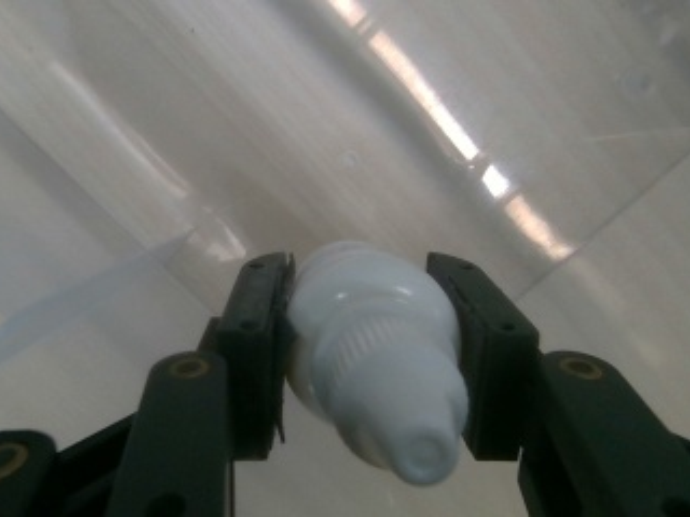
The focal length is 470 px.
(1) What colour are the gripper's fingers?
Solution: The gripper's fingers are black.
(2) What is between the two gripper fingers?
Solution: A small white bottle
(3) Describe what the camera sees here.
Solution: A two-fingered gripper is holding a small white bottle with a tapered, ribbed cap. Behind it is a pale surface with clear, shiny plastic over it, which reflects bright streaks of light.
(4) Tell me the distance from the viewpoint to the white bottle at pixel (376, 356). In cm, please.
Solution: I'd say 6.9 cm.
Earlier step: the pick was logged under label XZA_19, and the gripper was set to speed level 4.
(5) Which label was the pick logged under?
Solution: XZA_19
